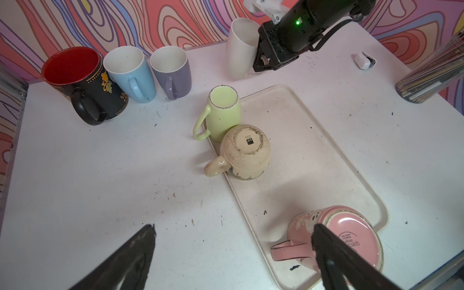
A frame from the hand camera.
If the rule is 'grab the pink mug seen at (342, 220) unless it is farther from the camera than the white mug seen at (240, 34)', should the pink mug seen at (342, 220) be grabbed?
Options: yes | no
yes

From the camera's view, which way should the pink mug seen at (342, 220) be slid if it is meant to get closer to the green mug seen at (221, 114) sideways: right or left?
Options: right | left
left

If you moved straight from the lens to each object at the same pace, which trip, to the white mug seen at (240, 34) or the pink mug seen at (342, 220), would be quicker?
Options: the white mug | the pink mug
the pink mug

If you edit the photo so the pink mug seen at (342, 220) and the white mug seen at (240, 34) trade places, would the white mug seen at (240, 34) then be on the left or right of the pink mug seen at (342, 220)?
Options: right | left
right

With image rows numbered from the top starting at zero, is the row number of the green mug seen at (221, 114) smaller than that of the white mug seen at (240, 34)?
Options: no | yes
no

